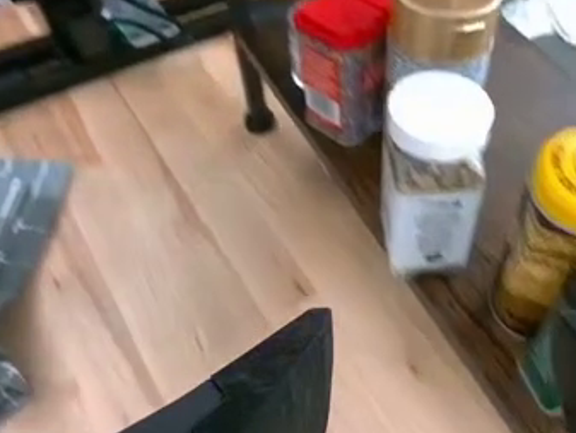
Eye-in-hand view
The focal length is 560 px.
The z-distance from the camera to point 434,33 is 0.269 m.
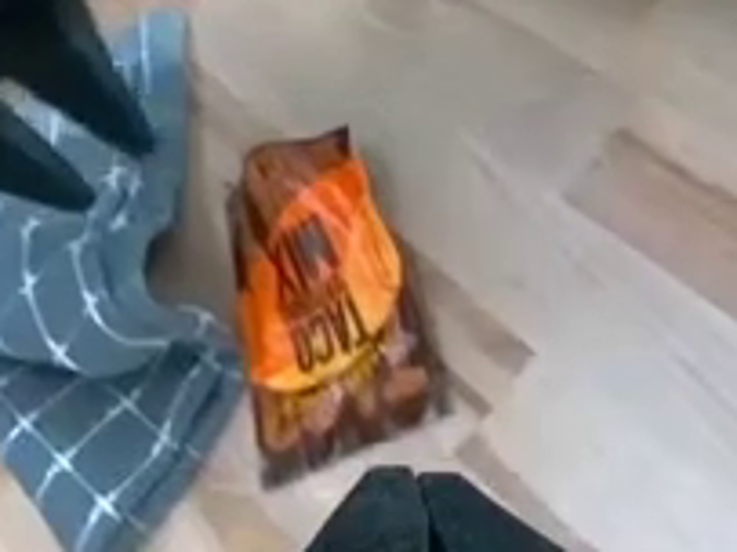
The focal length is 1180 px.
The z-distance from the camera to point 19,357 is 0.472 m.
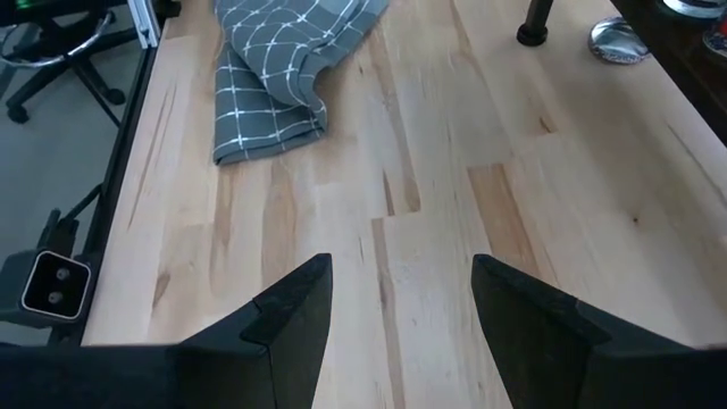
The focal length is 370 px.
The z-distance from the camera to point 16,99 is 1.535 m.
